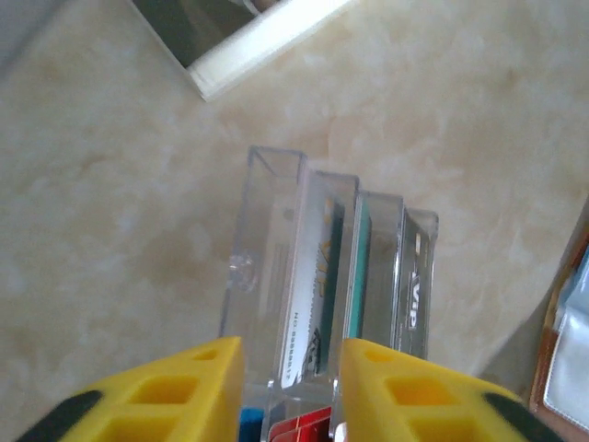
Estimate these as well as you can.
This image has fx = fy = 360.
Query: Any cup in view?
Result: no
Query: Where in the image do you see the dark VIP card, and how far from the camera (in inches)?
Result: column 414, row 295, 7 in
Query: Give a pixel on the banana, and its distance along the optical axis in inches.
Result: no banana in this image
